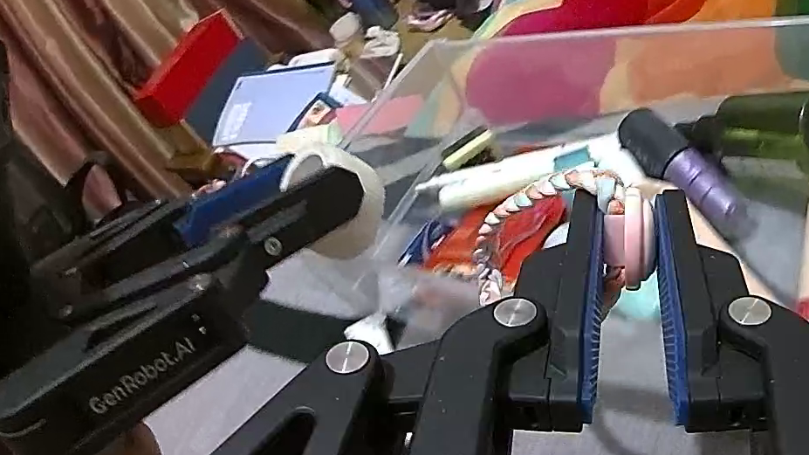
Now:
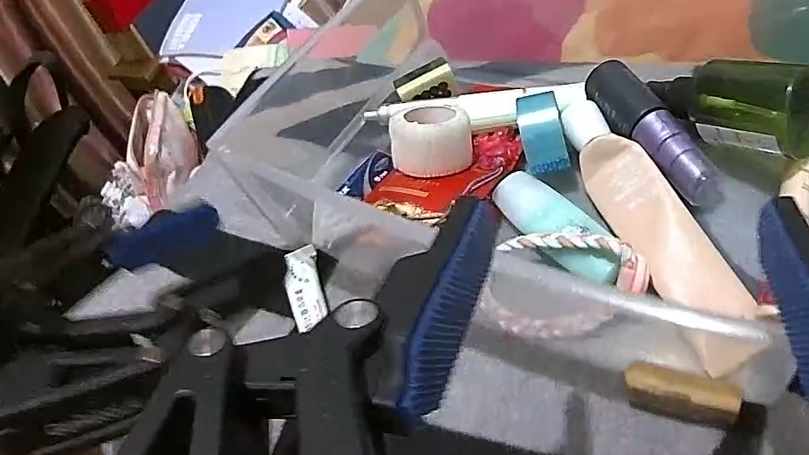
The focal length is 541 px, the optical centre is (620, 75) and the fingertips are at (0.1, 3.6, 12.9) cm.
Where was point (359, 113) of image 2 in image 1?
[412, 186]
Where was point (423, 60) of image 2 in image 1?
[467, 129]
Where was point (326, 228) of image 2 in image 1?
[392, 295]
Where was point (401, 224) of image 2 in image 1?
[459, 286]
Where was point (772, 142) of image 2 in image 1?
[793, 167]
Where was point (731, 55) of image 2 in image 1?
[754, 86]
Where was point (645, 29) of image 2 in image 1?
[672, 72]
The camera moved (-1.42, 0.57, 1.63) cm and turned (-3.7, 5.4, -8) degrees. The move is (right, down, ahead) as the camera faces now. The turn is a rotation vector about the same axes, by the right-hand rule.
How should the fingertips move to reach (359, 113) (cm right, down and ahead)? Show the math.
In image 1: (412, 186)
Lens distortion: too large to triangulate
Depth: about 27.9 cm
Right of the camera: about -14.6 cm
Down from the camera: about 2.1 cm
Offset = (right, down, depth) - fingertips = (-14.6, 2.1, 27.9) - (0.1, 3.6, 12.9) = (-14.7, -1.5, 15.0) cm
Between the fingers? no
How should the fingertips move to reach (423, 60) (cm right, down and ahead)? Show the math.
In image 1: (467, 129)
Lens distortion: too large to triangulate
Depth: about 32.2 cm
Right of the camera: about -12.3 cm
Down from the camera: about -0.9 cm
Offset = (right, down, depth) - fingertips = (-12.3, -0.9, 32.2) - (0.1, 3.6, 12.9) = (-12.4, -4.5, 19.3) cm
Between the fingers? no
